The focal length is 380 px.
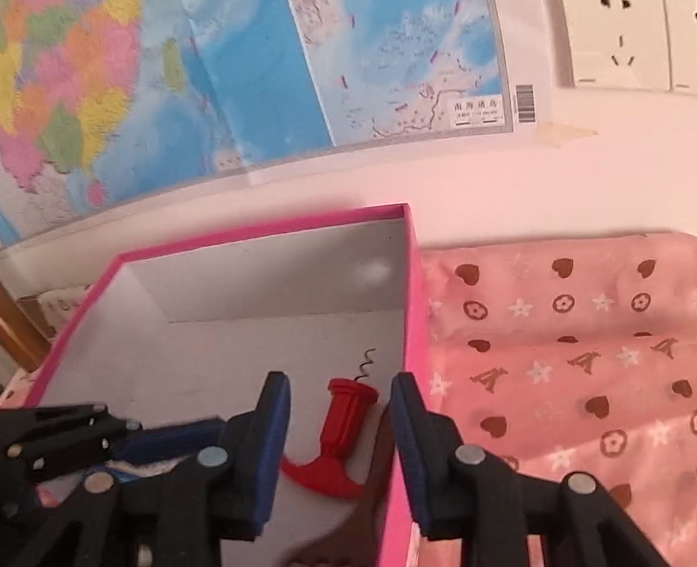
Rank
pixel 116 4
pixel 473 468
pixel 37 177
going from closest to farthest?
pixel 473 468 < pixel 116 4 < pixel 37 177

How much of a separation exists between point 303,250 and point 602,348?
0.254 metres

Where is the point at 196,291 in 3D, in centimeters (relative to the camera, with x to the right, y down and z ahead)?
(-15.0, 0.8, 35.7)

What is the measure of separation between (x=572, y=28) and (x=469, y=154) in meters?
0.124

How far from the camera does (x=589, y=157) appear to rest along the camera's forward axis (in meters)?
0.232

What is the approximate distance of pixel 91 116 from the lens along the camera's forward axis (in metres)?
0.282

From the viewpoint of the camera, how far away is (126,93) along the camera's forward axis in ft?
0.863

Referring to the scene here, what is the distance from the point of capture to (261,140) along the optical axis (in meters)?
0.280

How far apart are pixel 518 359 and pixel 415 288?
0.121 meters

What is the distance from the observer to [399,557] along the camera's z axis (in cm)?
13.2

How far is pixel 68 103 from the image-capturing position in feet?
0.896

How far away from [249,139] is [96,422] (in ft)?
0.751

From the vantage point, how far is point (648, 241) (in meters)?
0.242

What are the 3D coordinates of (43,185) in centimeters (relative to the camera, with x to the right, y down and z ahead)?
(-37.7, -12.3, 35.2)

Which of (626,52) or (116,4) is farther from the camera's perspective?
(116,4)

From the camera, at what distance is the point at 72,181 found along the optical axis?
1.114 ft

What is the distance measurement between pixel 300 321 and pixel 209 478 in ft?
0.941

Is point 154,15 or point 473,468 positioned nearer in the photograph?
point 473,468

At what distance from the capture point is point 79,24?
0.712 ft

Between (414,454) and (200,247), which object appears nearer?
(414,454)

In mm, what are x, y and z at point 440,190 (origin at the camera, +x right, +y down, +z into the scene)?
(71, -71, 282)

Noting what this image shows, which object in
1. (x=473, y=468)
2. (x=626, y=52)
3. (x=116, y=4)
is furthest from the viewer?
(x=116, y=4)

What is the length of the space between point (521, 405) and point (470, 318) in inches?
3.63
